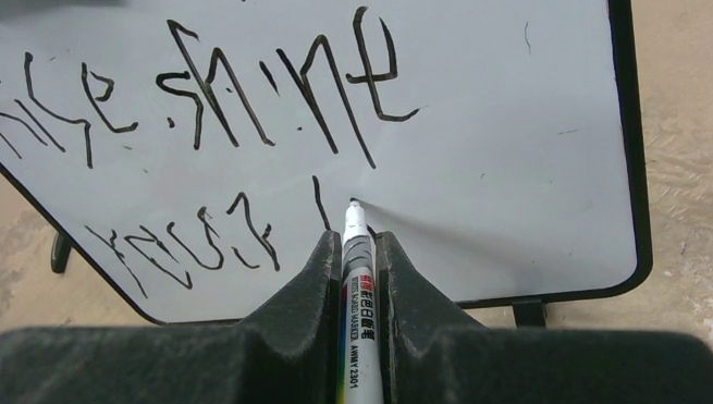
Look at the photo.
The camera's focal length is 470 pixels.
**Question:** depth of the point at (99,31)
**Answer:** 0.176 m

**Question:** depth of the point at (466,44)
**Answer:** 0.147 m

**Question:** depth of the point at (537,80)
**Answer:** 0.149 m

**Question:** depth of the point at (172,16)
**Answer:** 0.165 m

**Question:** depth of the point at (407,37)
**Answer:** 0.149 m

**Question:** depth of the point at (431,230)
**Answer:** 0.202 m

